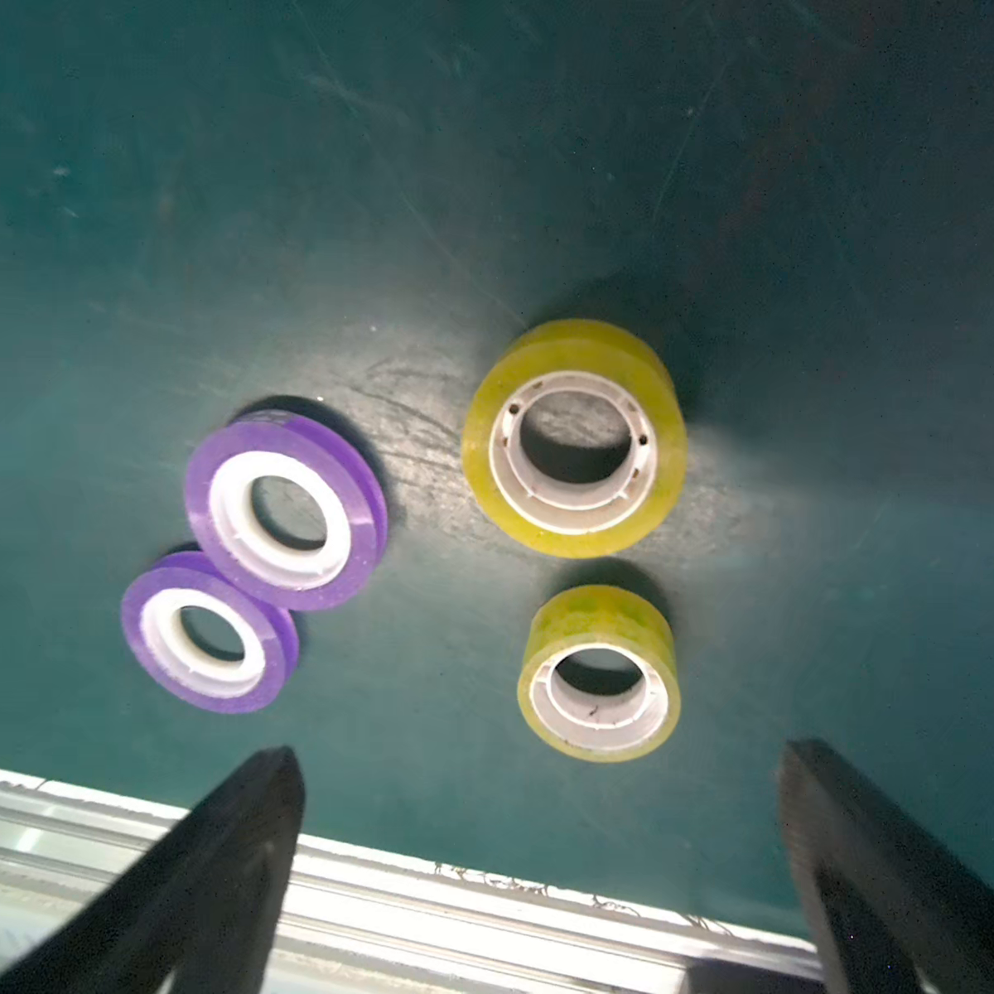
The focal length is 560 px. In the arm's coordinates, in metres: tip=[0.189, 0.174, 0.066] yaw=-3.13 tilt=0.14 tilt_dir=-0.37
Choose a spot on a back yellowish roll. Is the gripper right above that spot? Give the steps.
Back yellowish roll: at (573, 438)
Spot straight below the gripper: (561, 577)
Offset right in the image ≈ 0.002 m
Offset up in the image ≈ 0.038 m
Image right, in the arm's axes = (cos(yaw), sin(yaw)) = (cos(-3.13), sin(-3.13)) = (-1.000, -0.012)
Image up, in the arm's axes = (-sin(yaw), cos(yaw)) = (0.012, -1.000)
Move = offset right * image right + offset up * image up = 0.002 * (-1.000, -0.012) + 0.038 * (0.012, -1.000) = (-0.002, -0.038) m
New position = tip + move = (0.189, 0.174) + (-0.002, -0.038) = (0.187, 0.136) m
Length of the move = sqrt((-0.002)^2 + (-0.038)^2) = 0.038 m
Lined up (within 0.02 m)? 0.038 >= 0.02, so no
